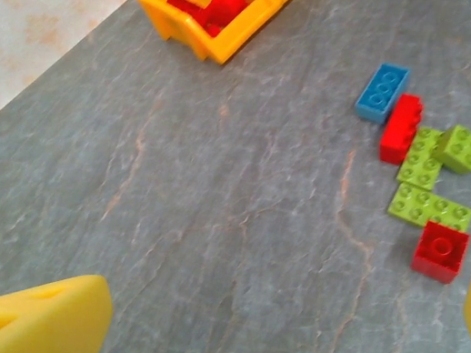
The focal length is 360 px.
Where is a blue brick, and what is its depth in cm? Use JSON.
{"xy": [374, 105], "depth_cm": 36.4}
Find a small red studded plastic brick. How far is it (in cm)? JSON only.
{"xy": [441, 250], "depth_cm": 26.8}
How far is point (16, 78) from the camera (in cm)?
57.0
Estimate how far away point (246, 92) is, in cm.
44.5
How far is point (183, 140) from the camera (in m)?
0.430
